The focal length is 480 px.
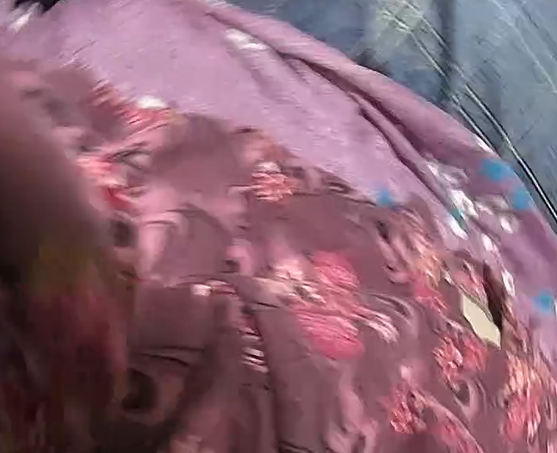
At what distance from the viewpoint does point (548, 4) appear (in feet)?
1.14

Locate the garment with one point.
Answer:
(292, 322)

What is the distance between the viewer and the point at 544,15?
1.157 ft

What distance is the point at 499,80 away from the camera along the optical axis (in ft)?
1.25

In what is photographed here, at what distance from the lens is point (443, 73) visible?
1.222 ft
